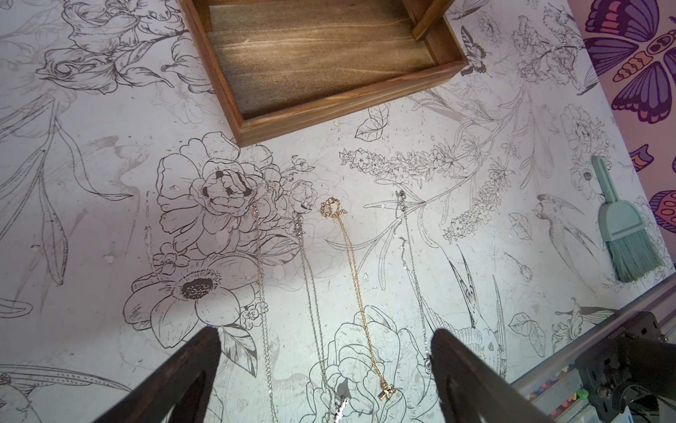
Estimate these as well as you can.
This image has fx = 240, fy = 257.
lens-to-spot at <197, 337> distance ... 3.3 inches.
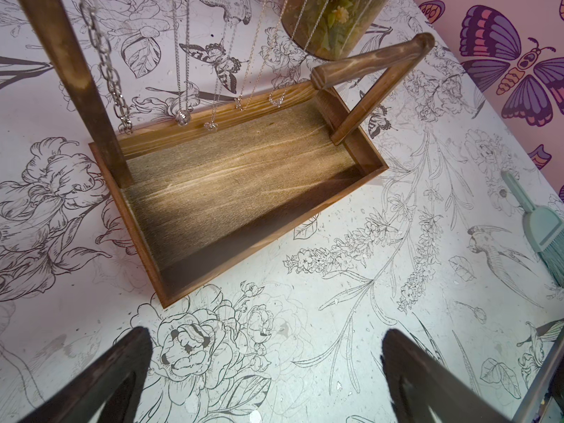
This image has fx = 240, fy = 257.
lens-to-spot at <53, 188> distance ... 8.1 inches.
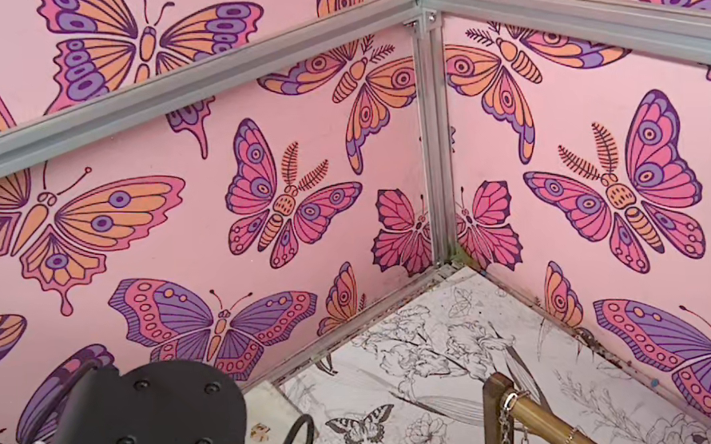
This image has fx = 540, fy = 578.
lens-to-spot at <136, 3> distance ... 23.3 inches.
